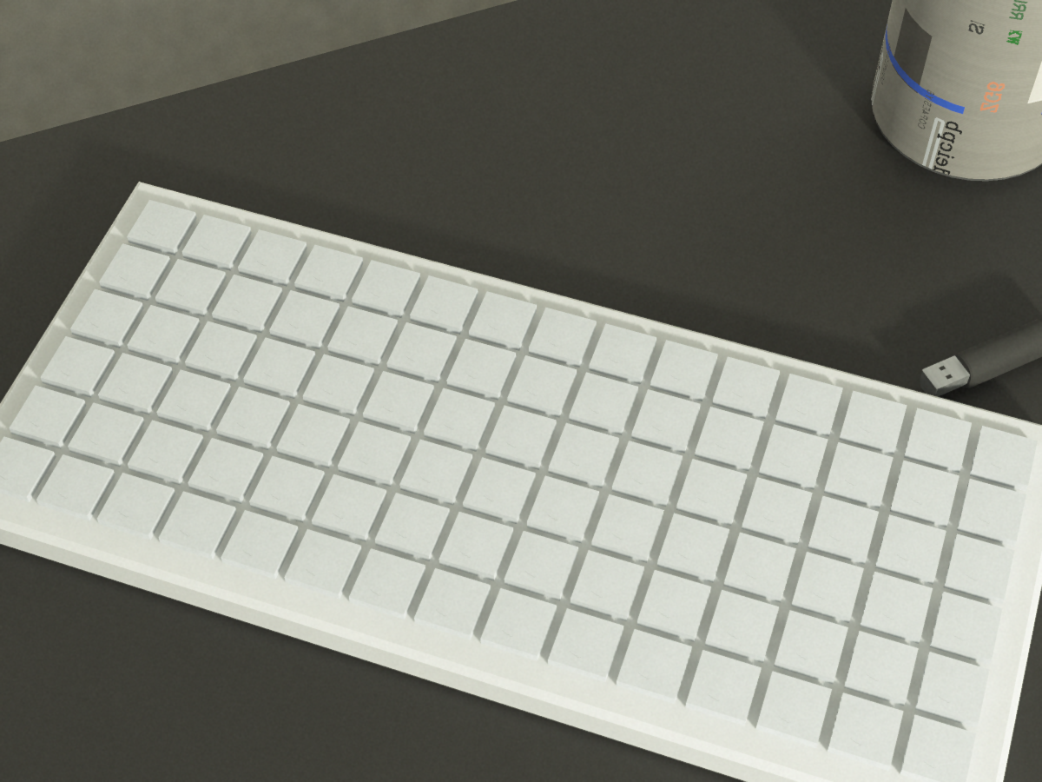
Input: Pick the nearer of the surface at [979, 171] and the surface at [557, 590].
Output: the surface at [557, 590]
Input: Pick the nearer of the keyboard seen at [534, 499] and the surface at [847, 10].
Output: the keyboard seen at [534, 499]
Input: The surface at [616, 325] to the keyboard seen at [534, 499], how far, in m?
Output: 0.066 m
